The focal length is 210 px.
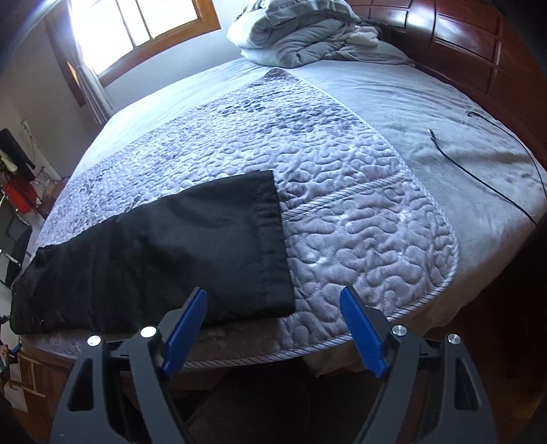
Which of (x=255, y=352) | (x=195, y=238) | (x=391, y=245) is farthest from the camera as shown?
(x=195, y=238)

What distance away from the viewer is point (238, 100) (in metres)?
0.561

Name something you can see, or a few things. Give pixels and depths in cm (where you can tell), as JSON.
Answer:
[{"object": "bed", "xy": [392, 89], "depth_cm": 43.3}, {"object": "bright window", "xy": [136, 27]}, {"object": "dark wooden headboard", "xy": [461, 44]}, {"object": "quilted grey bedspread", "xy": [342, 191], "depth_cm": 26.3}, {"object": "black cable", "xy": [468, 171]}, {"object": "pant leg", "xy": [269, 239], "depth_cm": 23.3}]

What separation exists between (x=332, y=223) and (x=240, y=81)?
82.2 centimetres

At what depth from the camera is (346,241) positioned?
224 mm

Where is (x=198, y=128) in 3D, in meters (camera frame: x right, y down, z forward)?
(-0.204, -0.283, 0.496)

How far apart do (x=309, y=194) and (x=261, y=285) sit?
13.8 cm

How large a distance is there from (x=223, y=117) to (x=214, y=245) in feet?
1.401

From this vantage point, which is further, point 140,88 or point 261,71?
point 140,88

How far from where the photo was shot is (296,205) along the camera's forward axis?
10.72 inches

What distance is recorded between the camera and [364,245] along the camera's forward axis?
0.217m

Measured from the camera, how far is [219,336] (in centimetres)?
19.9

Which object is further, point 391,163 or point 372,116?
point 372,116

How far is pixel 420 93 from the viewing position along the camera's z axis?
0.407 m

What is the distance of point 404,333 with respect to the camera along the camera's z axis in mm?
65

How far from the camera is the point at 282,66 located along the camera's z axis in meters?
0.707

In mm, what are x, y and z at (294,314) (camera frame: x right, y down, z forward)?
(21, 81, 197)

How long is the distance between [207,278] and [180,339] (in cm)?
14.8
